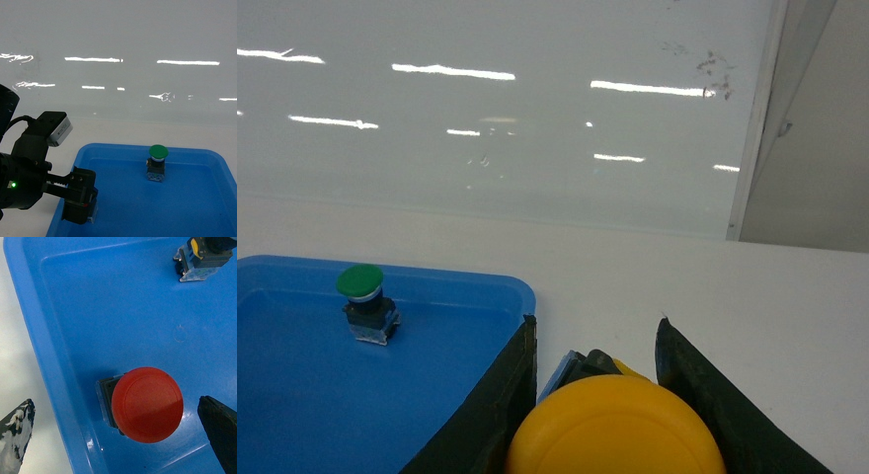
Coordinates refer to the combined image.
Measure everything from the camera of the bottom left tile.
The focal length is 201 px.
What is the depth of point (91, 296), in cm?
18.3
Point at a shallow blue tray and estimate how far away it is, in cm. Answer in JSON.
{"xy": [26, 311], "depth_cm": 14.1}
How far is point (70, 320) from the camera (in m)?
0.175
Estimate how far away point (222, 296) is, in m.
0.217
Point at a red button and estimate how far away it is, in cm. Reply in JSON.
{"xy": [147, 404], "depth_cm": 9.9}
